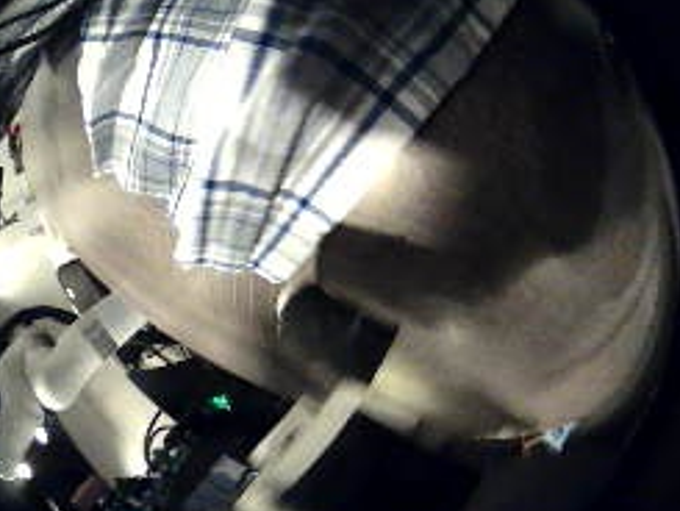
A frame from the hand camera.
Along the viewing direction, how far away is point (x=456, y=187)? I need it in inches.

Roughly 2.0 inches.

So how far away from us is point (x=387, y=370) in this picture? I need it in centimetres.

Roughly 9.8 centimetres.

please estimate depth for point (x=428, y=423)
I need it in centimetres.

Roughly 12.4 centimetres.

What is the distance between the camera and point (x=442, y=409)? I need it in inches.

Roughly 4.3 inches.

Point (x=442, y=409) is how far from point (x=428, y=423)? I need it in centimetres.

Roughly 2.8 centimetres.

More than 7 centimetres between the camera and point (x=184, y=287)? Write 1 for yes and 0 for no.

1

